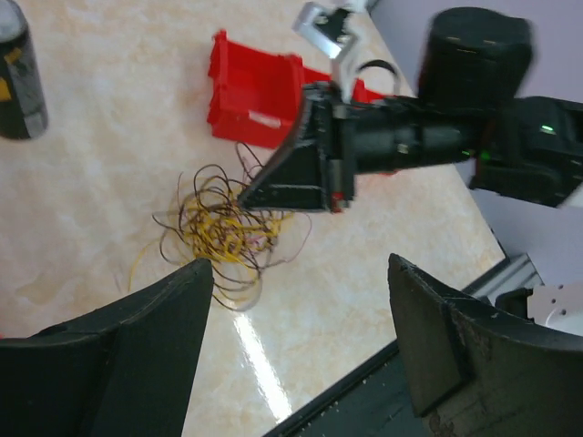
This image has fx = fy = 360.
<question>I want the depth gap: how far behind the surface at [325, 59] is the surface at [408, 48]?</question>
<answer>180 mm</answer>
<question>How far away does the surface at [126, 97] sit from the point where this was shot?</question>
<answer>477 mm</answer>
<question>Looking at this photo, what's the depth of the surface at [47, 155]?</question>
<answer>404 mm</answer>
